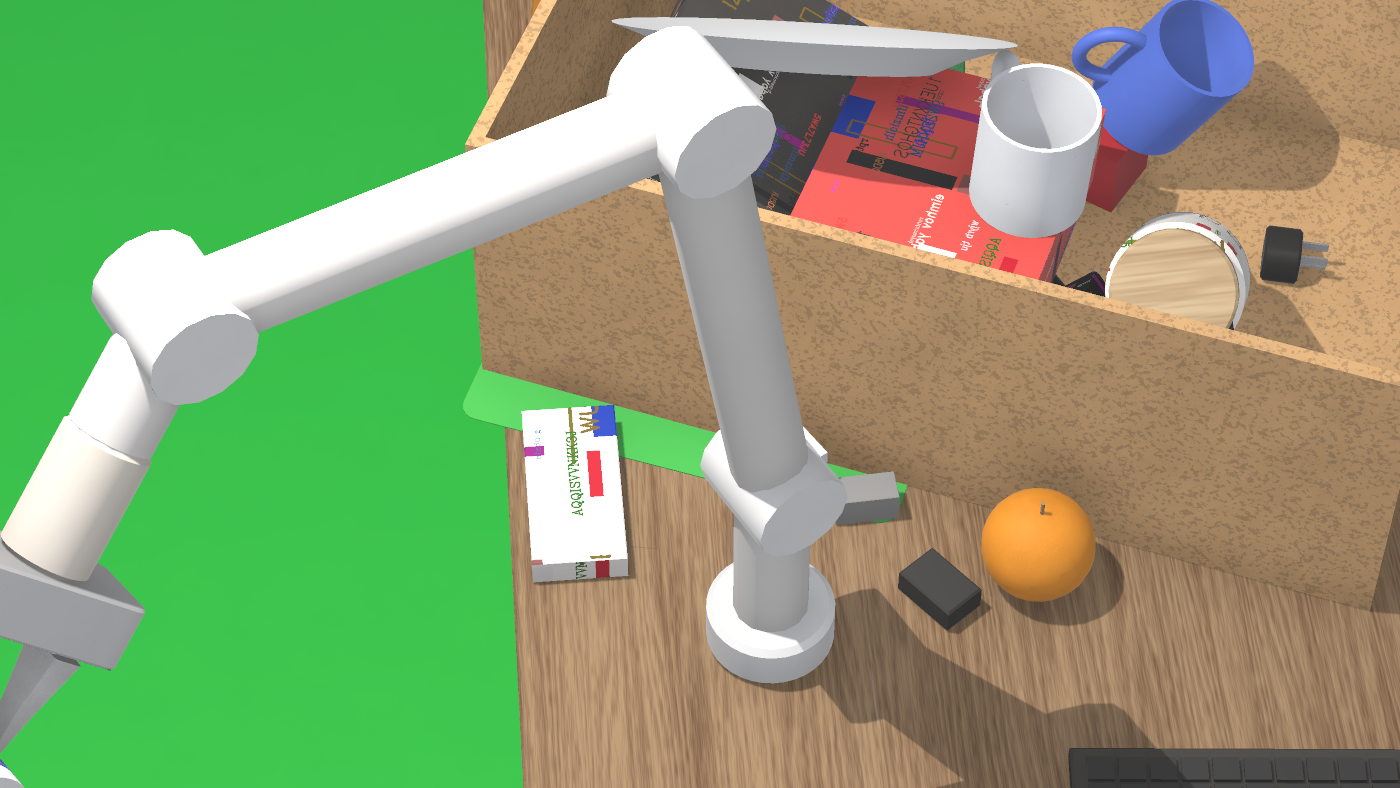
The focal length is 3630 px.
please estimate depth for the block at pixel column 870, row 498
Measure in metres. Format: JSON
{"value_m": 2.32}
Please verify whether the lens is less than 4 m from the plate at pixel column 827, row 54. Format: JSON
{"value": true}
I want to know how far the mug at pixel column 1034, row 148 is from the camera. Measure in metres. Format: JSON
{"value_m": 2.24}
